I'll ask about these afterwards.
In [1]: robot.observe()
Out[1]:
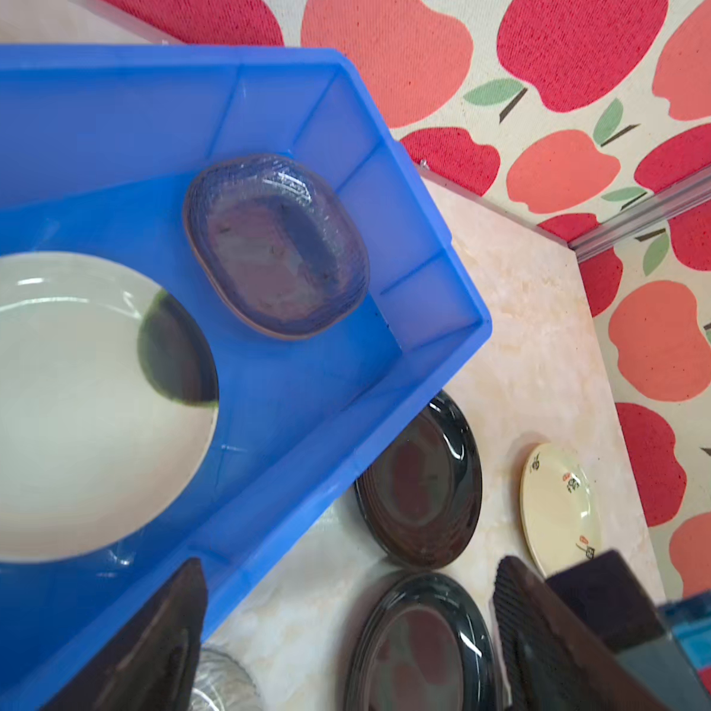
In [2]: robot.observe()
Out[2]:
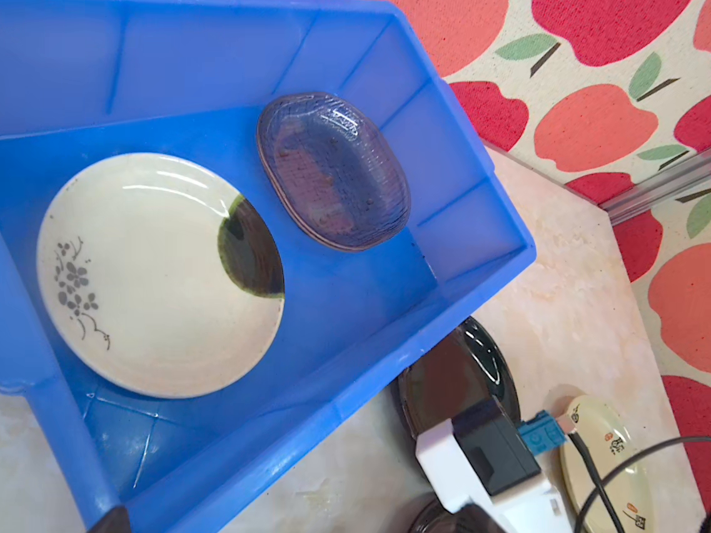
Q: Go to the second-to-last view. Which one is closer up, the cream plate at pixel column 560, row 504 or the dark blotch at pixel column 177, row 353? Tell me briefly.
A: That's the dark blotch.
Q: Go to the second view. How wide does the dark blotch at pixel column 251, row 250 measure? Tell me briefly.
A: Best guess: 4.0 cm.
